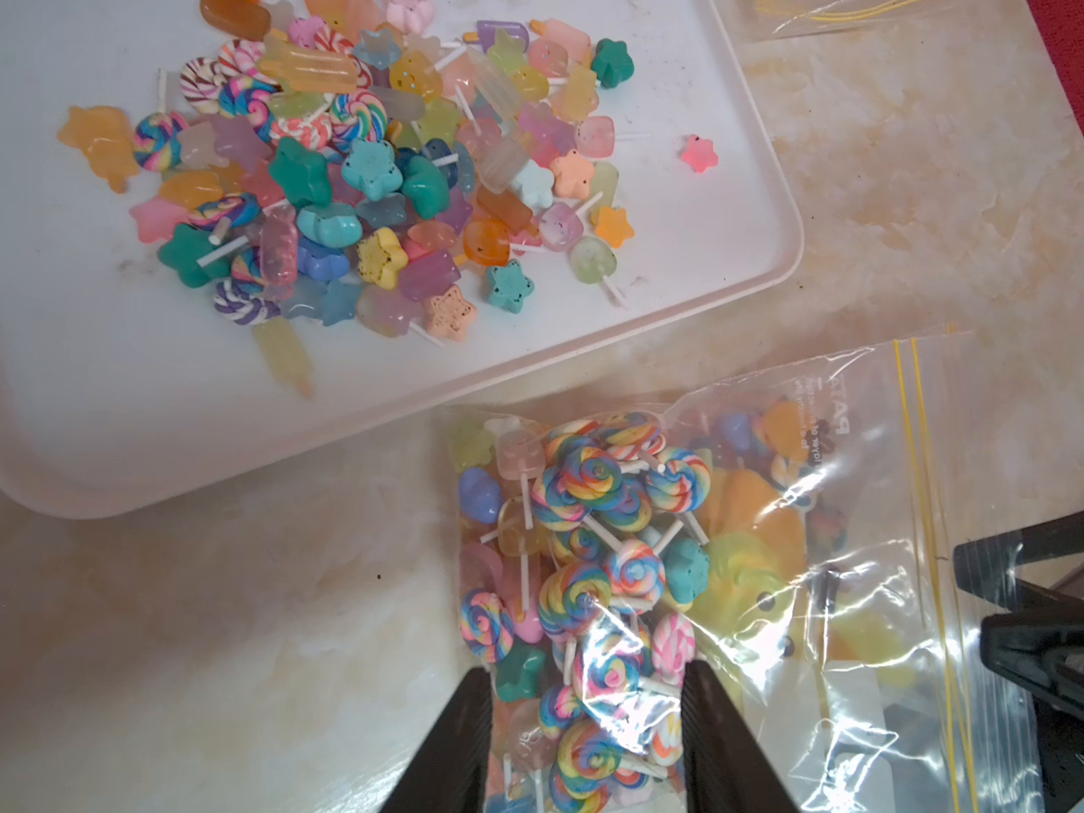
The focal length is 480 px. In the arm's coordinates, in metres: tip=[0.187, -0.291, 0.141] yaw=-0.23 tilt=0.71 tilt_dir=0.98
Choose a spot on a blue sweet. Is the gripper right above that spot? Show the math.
Blue sweet: pixel (481, 494)
Spot straight below the gripper: (508, 605)
Gap right in the picture ~ -0.011 m
Gap up in the picture ~ 0.039 m
Picture right, in the arm's axes = (cos(yaw), sin(yaw)) = (cos(-0.23), sin(-0.23)) = (0.974, -0.228)
Picture up, in the arm's axes = (-sin(yaw), cos(yaw)) = (0.228, 0.974)
Move = gap right * picture right + gap up * picture up = -0.011 * (0.974, -0.228) + 0.039 * (0.228, 0.974) = (-0.002, 0.040) m
Goal = tip + move = (0.187, -0.291) + (-0.002, 0.040) = (0.185, -0.251) m
Length of the move = sqrt((-0.002)**2 + 0.040**2) = 0.040 m
Lined up (within 0.02 m)? 0.040 >= 0.02, so no
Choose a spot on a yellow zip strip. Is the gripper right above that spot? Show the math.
Yellow zip strip: pixel (972, 782)
Spot straight below the gripper: (508, 605)
Gap right in the picture ~ 0.161 m
Gap up in the picture ~ -0.058 m
Picture right, in the arm's axes = (cos(yaw), sin(yaw)) = (cos(-0.23), sin(-0.23)) = (0.974, -0.228)
Picture up, in the arm's axes = (-sin(yaw), cos(yaw)) = (0.228, 0.974)
Move = gap right * picture right + gap up * picture up = 0.161 * (0.974, -0.228) + (-0.058) * (0.228, 0.974) = (0.144, -0.093) m
Goal = tip + move = (0.187, -0.291) + (0.144, -0.093) = (0.331, -0.384) m
Length of the move = sqrt(0.144**2 + (-0.093)**2) = 0.171 m
Lined up (within 0.02 m)? 0.171 >= 0.02, so no
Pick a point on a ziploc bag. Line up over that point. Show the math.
Ziploc bag: pixel (740, 533)
Spot straight below the gripper: (508, 605)
Gap right in the picture ~ 0.094 m
Gap up in the picture ~ 0.024 m
Picture right, in the arm's axes = (cos(yaw), sin(yaw)) = (cos(-0.23), sin(-0.23)) = (0.974, -0.228)
Picture up, in the arm's axes = (-sin(yaw), cos(yaw)) = (0.228, 0.974)
Move = gap right * picture right + gap up * picture up = 0.094 * (0.974, -0.228) + 0.024 * (0.228, 0.974) = (0.097, 0.002) m
Goal = tip + move = (0.187, -0.291) + (0.097, 0.002) = (0.284, -0.289) m
Length of the move = sqrt(0.097**2 + 0.002**2) = 0.097 m
Lined up already (within 0.02 m)? 0.097 >= 0.02, so no
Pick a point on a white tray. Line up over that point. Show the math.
White tray: pixel (126, 400)
Spot straight below the gripper: (508, 605)
Gap right in the picture ~ -0.146 m
Gap up in the picture ~ 0.073 m
Picture right, in the arm's axes = (cos(yaw), sin(yaw)) = (cos(-0.23), sin(-0.23)) = (0.974, -0.228)
Picture up, in the arm's axes = (-sin(yaw), cos(yaw)) = (0.228, 0.974)
Move = gap right * picture right + gap up * picture up = -0.146 * (0.974, -0.228) + 0.073 * (0.228, 0.974) = (-0.126, 0.104) m
Goal = tip + move = (0.187, -0.291) + (-0.126, 0.104) = (0.061, -0.187) m
Length of the move = sqrt((-0.126)**2 + 0.104**2) = 0.163 m
Lined up already (within 0.02 m)? 0.163 >= 0.02, so no
